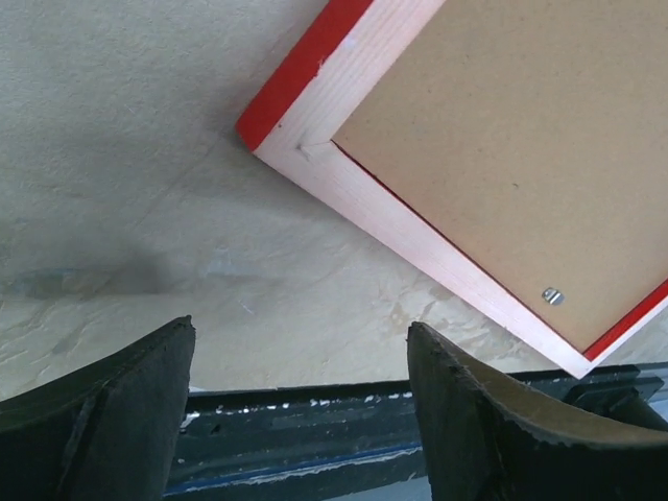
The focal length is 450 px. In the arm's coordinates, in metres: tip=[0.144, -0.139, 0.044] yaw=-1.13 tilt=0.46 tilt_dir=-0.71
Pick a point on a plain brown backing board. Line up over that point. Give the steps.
Plain brown backing board: at (556, 124)
Spot straight below the gripper: (268, 269)
Offset right in the image ≈ 0.123 m
Offset up in the image ≈ 0.041 m
Image right, in the arm's axes = (cos(yaw), sin(yaw)) = (cos(-1.13), sin(-1.13)) = (0.427, -0.904)
Image up, in the arm's axes = (-sin(yaw), cos(yaw)) = (0.904, 0.427)
Move = offset right * image right + offset up * image up = 0.123 * (0.427, -0.904) + 0.041 * (0.904, 0.427) = (0.090, -0.094) m
Target = tip + move = (0.144, -0.139) + (0.090, -0.094) = (0.234, -0.233) m
Distance to move = sqrt(0.090^2 + (-0.094)^2) = 0.130 m
Already lined up (within 0.02 m)? 0.130 >= 0.02, so no
